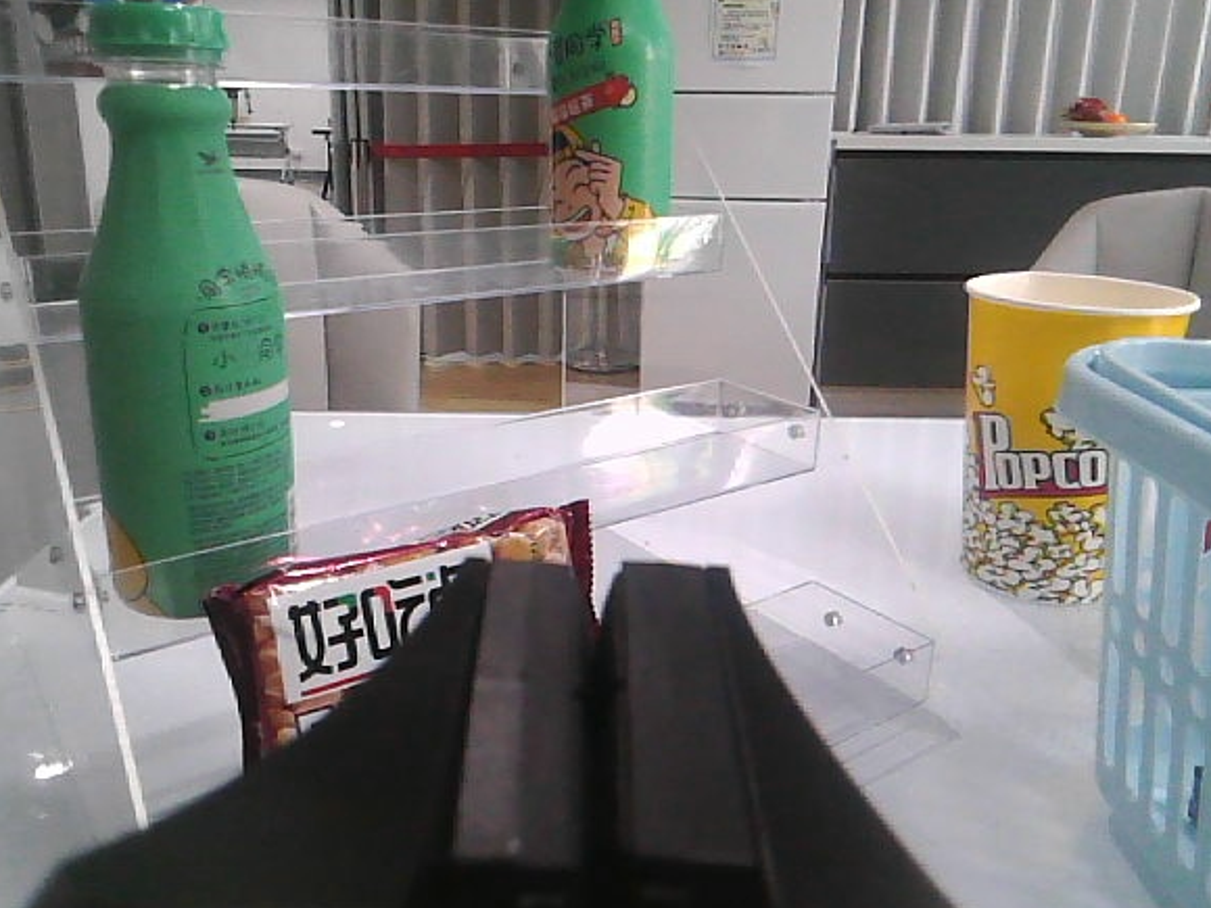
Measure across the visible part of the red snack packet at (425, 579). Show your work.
Actual size ≈ 14.4 cm
Edges: (230, 677), (581, 501)
Size in pixels = √((581 - 230)² + (677 - 501)²) = 393 px
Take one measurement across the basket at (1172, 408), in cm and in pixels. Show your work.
Actual size ≈ 21.0 cm
Edges: (1160, 339), (1160, 902)
Size in pixels = 902 - 339 = 563 px
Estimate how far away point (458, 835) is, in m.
0.070
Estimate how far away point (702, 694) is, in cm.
8.8
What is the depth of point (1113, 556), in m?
0.391
